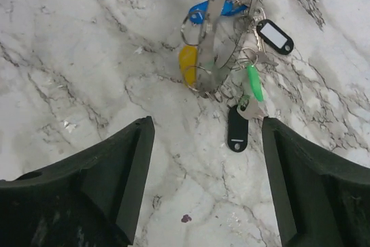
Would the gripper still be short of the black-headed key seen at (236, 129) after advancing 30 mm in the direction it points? Yes
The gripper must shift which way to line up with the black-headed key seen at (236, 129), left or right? right
